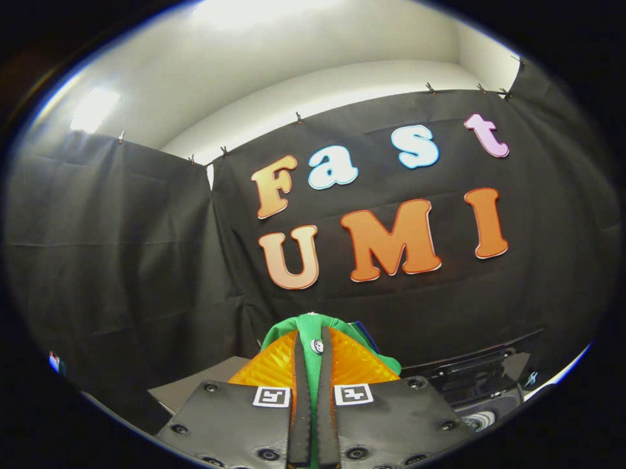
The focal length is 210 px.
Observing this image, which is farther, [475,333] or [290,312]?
[290,312]

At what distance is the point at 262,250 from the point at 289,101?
5.952 ft

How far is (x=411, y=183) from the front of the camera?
829 millimetres

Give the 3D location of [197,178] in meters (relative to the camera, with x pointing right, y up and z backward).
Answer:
(-0.745, 0.426, -1.194)

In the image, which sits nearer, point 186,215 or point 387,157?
point 387,157

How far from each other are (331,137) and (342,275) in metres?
0.812

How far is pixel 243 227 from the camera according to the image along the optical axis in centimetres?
122.0

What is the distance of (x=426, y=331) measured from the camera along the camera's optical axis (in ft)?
2.393

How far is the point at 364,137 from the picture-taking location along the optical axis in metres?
0.947

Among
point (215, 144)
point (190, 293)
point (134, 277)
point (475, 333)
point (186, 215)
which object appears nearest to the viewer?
point (475, 333)

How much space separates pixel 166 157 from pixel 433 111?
5.095 feet

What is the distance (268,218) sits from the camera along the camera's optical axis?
113.3cm

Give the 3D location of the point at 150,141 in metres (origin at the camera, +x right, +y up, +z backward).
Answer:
(-2.121, 1.448, -1.922)

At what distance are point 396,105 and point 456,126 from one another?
0.351m

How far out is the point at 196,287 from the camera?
969 millimetres

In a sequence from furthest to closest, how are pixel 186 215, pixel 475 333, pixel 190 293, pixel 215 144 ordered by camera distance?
pixel 215 144 > pixel 186 215 > pixel 190 293 > pixel 475 333

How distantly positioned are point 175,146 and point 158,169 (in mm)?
1795

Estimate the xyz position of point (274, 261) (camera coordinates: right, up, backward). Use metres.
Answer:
(-0.200, -0.162, -1.098)

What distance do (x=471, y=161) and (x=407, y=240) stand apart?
0.532m

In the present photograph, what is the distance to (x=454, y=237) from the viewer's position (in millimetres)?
725

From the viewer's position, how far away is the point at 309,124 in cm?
111.2

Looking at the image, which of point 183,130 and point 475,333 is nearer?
point 475,333

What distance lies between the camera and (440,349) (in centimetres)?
68.4
